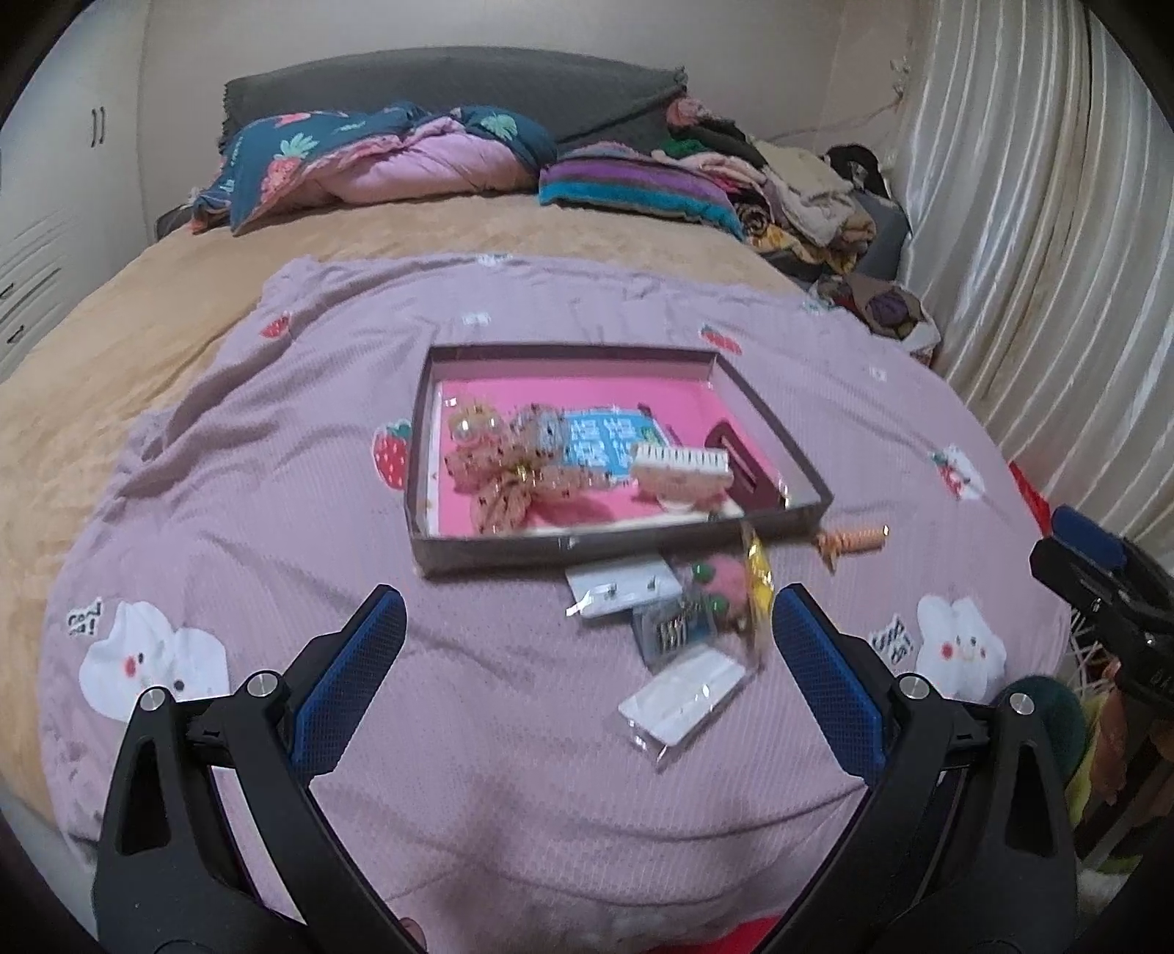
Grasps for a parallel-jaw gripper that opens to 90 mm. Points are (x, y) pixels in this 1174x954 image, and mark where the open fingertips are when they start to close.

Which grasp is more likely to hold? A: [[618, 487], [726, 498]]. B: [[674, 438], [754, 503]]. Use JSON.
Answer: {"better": "A", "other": "slips"}

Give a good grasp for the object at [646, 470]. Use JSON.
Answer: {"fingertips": [[616, 467], [727, 495]]}

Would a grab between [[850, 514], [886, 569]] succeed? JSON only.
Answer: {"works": true}

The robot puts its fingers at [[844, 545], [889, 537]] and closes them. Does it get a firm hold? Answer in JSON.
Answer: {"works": false, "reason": "finger_hits_object"}

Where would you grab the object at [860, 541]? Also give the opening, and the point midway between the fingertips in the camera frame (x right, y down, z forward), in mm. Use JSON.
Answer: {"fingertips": [[847, 525], [864, 560]], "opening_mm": 37, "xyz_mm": [225, 63, 326]}

